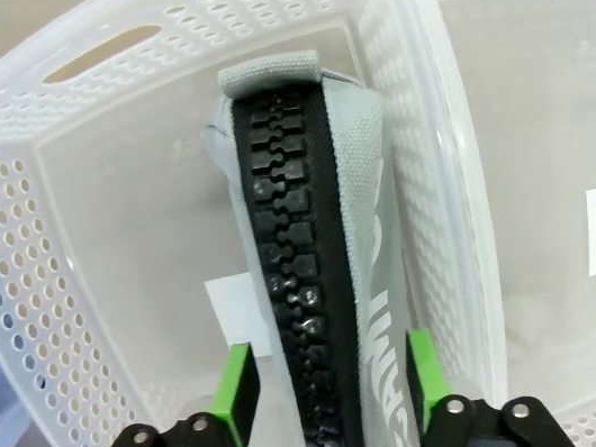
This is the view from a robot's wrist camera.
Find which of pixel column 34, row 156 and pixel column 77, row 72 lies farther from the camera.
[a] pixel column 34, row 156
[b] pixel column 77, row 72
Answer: a
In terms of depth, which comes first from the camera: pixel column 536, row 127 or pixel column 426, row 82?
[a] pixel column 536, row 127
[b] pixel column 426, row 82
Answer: b
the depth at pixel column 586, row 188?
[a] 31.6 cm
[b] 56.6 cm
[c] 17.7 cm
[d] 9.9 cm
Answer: c
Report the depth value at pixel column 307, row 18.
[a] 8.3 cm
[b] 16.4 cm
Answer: b
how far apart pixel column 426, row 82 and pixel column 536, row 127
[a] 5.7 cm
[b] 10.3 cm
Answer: b
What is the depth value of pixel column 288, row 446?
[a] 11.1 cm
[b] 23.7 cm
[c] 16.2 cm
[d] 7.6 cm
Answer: b
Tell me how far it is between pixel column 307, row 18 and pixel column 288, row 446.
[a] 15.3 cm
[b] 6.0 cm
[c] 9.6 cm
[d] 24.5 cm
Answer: d
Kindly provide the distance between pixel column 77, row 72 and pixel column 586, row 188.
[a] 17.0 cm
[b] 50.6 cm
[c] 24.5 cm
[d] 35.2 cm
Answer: c
